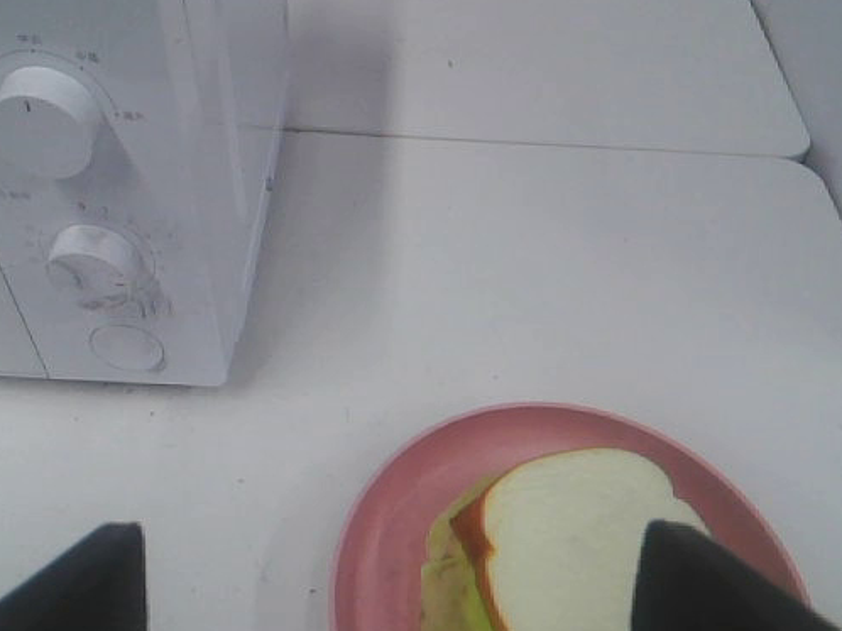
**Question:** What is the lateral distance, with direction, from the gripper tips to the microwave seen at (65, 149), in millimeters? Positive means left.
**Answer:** 114

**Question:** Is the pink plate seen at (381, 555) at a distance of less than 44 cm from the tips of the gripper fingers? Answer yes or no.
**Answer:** Yes.

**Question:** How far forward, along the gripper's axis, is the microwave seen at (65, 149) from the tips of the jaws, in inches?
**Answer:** 8.5

